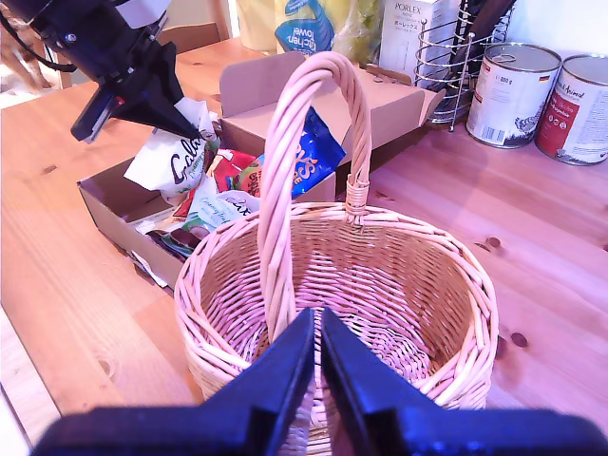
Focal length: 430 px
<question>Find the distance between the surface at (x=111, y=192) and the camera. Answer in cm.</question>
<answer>49.3 centimeters</answer>
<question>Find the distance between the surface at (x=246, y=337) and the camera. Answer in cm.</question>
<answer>36.6 centimeters</answer>
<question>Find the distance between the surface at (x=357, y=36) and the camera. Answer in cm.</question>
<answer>74.4 centimeters</answer>
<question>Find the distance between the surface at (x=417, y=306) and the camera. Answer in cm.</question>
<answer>37.1 centimeters</answer>
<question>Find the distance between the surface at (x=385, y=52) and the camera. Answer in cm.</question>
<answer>78.2 centimeters</answer>
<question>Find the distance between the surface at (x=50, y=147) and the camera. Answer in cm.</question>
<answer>66.2 centimeters</answer>
